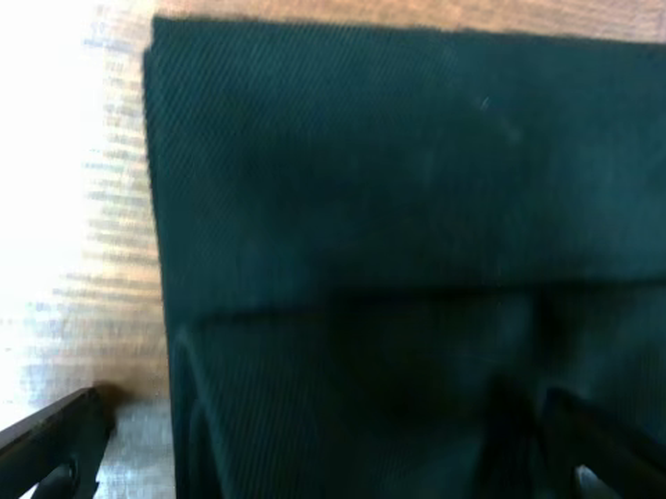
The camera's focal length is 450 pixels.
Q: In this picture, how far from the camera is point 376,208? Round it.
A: 10 cm or so.
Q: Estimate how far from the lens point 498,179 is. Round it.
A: Its depth is about 11 cm.
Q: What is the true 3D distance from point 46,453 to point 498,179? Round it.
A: Around 11 cm, point to point.
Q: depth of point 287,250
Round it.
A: Around 10 cm.
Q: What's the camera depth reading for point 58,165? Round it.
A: I'd estimate 9 cm.
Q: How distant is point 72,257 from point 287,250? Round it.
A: Close to 4 cm.
